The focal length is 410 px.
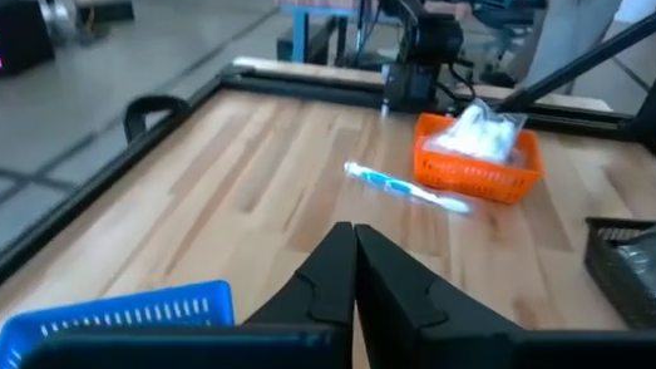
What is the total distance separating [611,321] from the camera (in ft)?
1.24

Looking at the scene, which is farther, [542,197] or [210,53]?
[210,53]

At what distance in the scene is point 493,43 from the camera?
3495 millimetres

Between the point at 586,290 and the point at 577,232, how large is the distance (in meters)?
0.10

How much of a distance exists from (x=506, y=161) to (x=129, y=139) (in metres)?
0.53

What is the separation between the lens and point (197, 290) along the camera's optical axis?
1.020 ft

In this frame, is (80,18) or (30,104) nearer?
(30,104)

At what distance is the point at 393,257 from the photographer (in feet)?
0.27

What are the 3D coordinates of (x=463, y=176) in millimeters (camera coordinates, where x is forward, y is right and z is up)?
(506, 166, 10)

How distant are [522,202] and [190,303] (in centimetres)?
41.7

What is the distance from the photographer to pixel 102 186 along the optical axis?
49.1 cm

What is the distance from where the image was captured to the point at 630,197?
547mm

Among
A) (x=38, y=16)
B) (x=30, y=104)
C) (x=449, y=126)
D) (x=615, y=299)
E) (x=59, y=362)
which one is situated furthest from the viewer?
(x=38, y=16)

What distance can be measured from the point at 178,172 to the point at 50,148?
2.16 metres

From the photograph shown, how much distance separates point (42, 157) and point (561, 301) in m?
2.50

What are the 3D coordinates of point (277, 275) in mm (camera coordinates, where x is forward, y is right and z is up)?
(403, -50, -90)

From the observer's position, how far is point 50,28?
141.37 inches

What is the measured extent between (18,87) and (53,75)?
0.28 meters

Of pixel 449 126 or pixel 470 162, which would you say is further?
pixel 449 126

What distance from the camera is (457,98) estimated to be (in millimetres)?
725

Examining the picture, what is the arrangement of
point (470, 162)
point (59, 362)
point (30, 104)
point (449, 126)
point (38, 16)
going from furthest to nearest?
point (38, 16) → point (30, 104) → point (449, 126) → point (470, 162) → point (59, 362)

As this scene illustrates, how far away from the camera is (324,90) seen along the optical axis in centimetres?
75.6

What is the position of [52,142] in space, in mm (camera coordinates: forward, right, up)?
(2264, -1590, 243)
